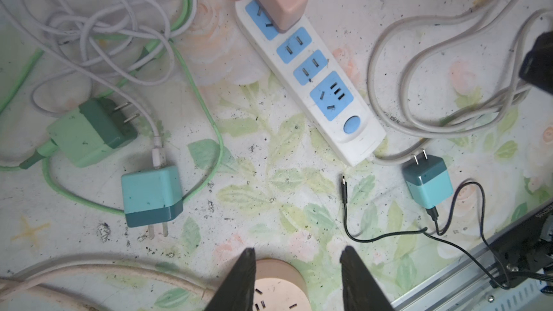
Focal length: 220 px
Prompt: Suppose the white power strip at (295, 53) is pushed on its left side, camera view. Does it slide toward the teal charger at (426, 172)?
Response: yes

Prompt: Which side of the teal charger at (426, 172), left or right in the camera view, faces away from the white power strip at (295, 53)?
Response: right

